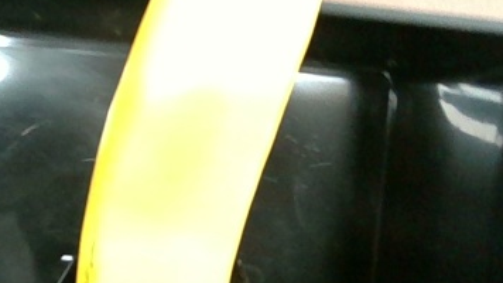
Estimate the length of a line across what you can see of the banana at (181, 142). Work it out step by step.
Actual size ~ 3.5 cm
Edges: (105, 125), (266, 163)
Size in the image = sqrt((266 - 105)**2 + (163 - 125)**2) = 165 px
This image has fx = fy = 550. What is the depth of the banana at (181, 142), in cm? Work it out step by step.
Distance = focal length * actual size / size in the image = 550 * 3.5 / 165 = 11.7 cm
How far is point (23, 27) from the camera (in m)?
0.255
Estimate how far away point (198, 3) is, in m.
0.106
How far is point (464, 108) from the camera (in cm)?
22.3
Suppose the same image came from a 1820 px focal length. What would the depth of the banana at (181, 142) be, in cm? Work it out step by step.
Distance = focal length * actual size / size in the image = 1820 * 3.5 / 165 = 38.6 cm
